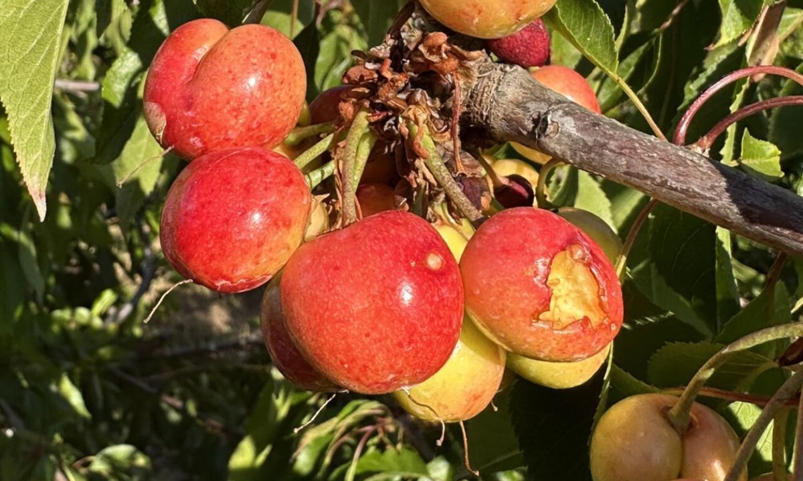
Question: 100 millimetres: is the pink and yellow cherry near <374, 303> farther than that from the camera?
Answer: Yes.

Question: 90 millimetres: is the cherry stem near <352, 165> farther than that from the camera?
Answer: Yes.

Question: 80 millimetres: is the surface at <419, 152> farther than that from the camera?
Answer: Yes.

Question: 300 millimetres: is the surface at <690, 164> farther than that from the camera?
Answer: No.

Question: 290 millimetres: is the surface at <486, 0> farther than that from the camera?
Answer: No.

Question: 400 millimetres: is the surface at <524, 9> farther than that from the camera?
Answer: No.

